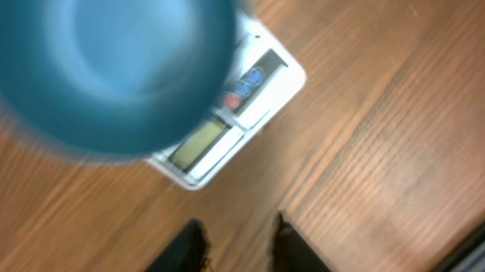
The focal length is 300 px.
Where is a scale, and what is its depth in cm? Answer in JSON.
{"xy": [265, 82], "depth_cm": 26.7}
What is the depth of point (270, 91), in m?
0.27
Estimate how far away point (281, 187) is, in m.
0.31
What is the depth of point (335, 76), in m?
0.29
